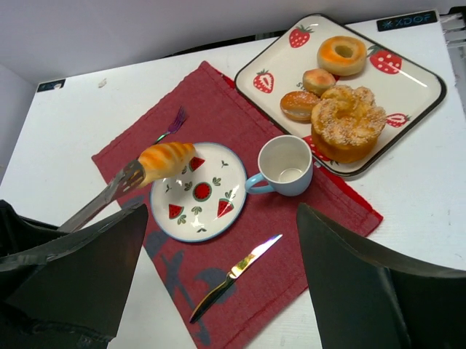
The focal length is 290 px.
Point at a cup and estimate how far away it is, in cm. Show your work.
Position in the image: (285, 156)
Opposite edges: (278, 192), (281, 136)
Size in pixels = sqrt((281 - 278)^2 + (192 - 136)^2) = 56 px
Real size: about 9.0 cm
Distance from the camera = focal length * real size / size in pixels = 290 * 9.0 / 56 = 46.6 cm
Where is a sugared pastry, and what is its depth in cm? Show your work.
Position in the image: (342, 54)
Opposite edges: (317, 53), (366, 58)
Size in pixels = sqrt((366 - 317)^2 + (58 - 53)^2) = 49 px
Real size: about 9.4 cm
Distance from the camera = focal length * real size / size in pixels = 290 * 9.4 / 49 = 55.6 cm
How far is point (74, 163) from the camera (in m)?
0.724
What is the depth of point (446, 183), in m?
0.454
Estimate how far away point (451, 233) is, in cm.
42.8
